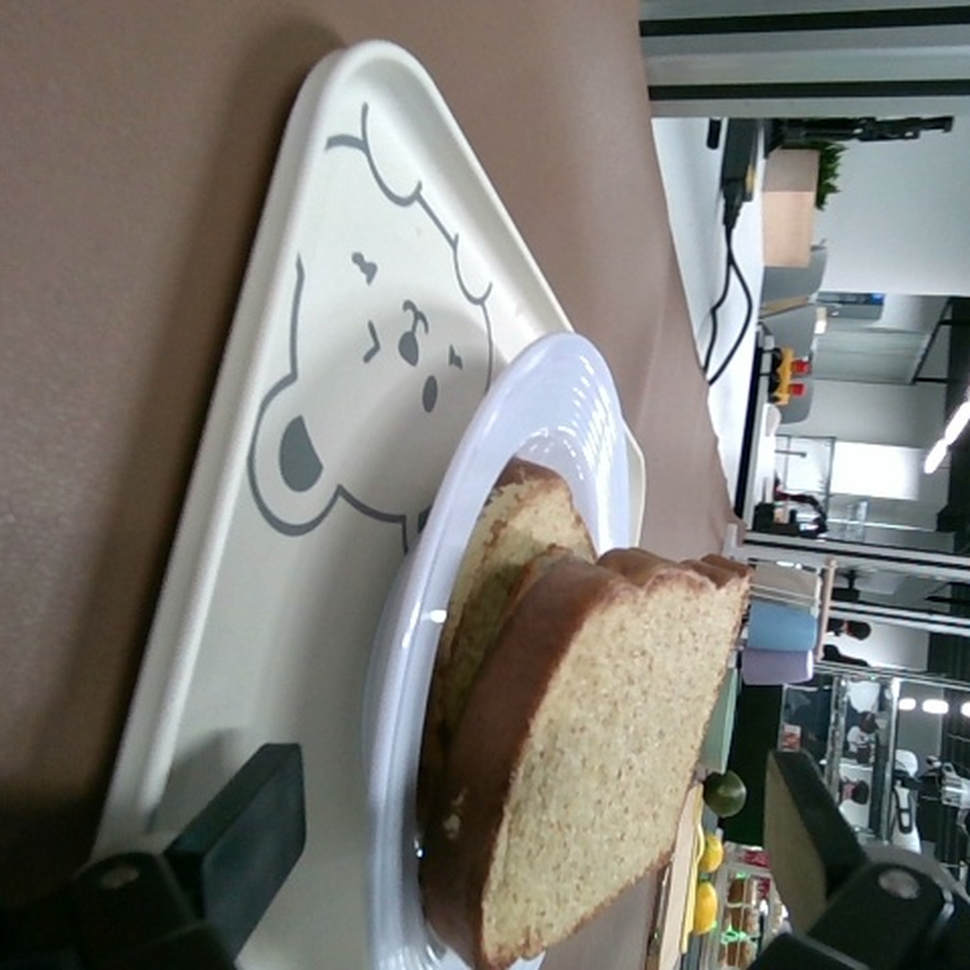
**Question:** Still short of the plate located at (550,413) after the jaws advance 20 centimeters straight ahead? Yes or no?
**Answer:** no

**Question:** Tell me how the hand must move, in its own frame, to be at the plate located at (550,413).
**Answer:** left by 0.1 centimeters, then up by 8.0 centimeters, then forward by 9.0 centimeters

